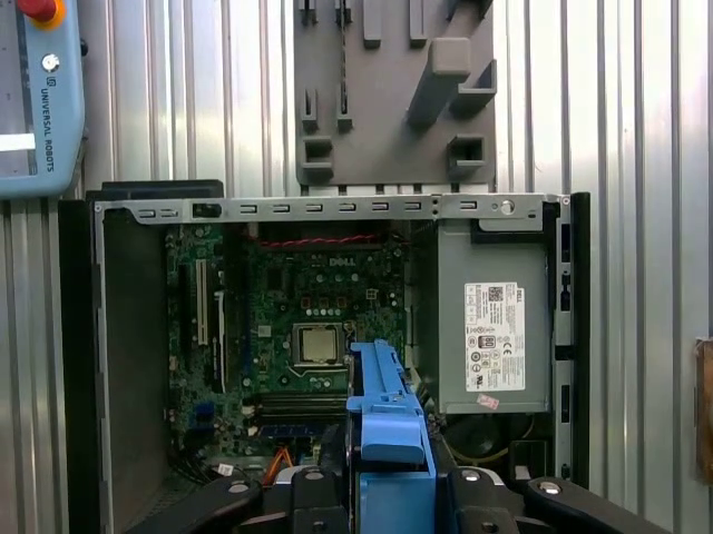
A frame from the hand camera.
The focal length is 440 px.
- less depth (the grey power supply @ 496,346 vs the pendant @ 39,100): the grey power supply
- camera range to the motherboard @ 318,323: 44.9 centimetres
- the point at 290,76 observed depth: 46.0 centimetres
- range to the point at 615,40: 46.3 centimetres
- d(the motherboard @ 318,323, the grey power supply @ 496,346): 19.4 centimetres
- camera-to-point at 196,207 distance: 29.3 centimetres
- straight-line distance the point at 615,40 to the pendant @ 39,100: 58.8 centimetres
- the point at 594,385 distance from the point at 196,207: 43.8 centimetres
